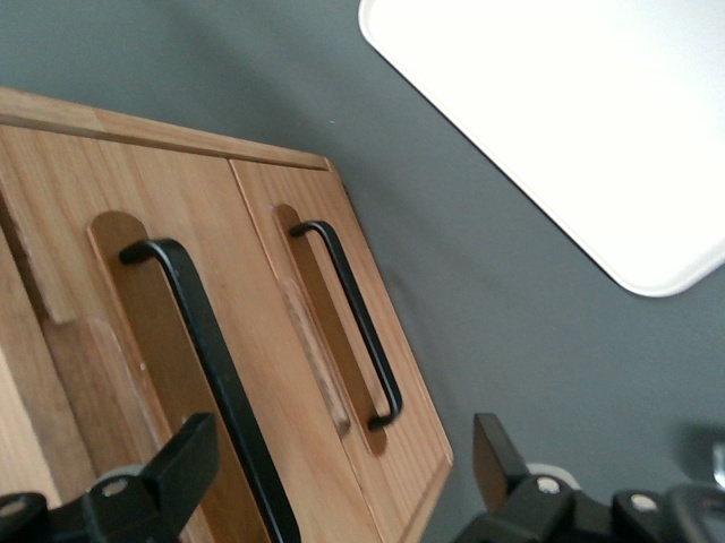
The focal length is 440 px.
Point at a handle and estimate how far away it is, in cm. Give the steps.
Pixel: (170, 253)
Opposite edges: (145, 240), (294, 516)
Size in the image = sqrt((294 - 145)^2 + (516 - 240)^2) = 314 px
True size ≈ 13.6 cm
Distance from the camera = focal length * true size / size in the image = 440 * 13.6 / 314 = 19.1 cm
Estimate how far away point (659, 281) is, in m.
0.352
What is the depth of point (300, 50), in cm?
44.6
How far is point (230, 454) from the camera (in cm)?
18.2
